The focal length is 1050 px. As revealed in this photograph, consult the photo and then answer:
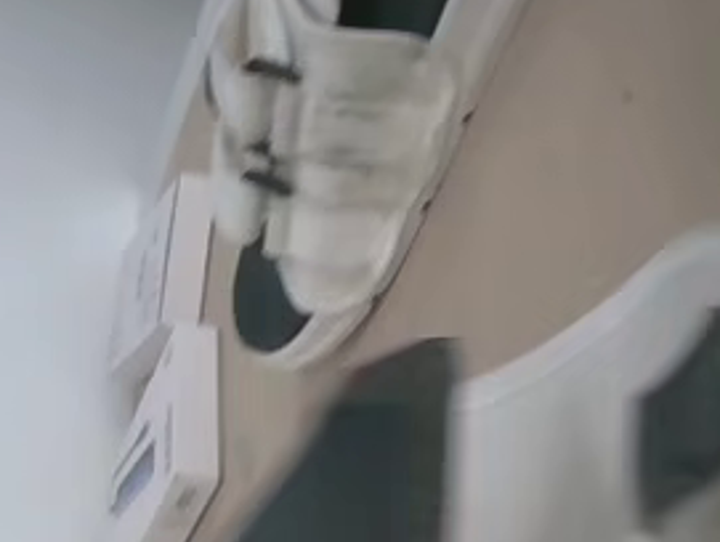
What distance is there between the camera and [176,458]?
0.58 m

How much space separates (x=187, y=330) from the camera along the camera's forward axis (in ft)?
2.09

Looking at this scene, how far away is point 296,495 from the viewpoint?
72 mm

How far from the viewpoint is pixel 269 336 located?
440 millimetres

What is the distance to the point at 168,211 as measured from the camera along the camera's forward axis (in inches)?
30.55

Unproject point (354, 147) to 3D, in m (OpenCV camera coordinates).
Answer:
(-0.001, -0.042, 0.363)

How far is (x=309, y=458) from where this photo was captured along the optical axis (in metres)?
0.07

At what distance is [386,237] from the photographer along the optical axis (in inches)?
15.09

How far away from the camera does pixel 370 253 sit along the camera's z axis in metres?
0.39

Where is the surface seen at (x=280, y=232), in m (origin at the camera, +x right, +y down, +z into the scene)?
(-0.027, -0.014, 0.385)

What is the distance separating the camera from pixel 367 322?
0.42m
